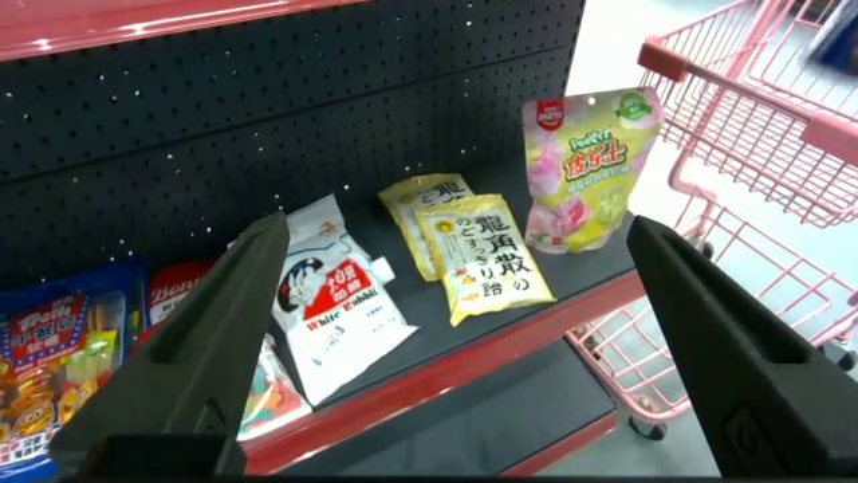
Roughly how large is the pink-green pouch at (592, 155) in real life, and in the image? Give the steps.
Actual size ≈ 20.1 cm
Opposite edges: (592, 92), (594, 248)
Size in the image = √((594 - 592)² + (248 - 92)²) = 156 px
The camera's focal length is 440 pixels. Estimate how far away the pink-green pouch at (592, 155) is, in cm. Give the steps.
Distance = focal length × actual size / size in the image = 440 × 20.1 / 156 = 56.7 cm
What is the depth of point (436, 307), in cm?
53.0
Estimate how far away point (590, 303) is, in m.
0.561
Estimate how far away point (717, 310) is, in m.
0.092
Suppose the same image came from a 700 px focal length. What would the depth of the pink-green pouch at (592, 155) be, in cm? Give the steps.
Distance = focal length × actual size / size in the image = 700 × 20.1 / 156 = 90.2 cm
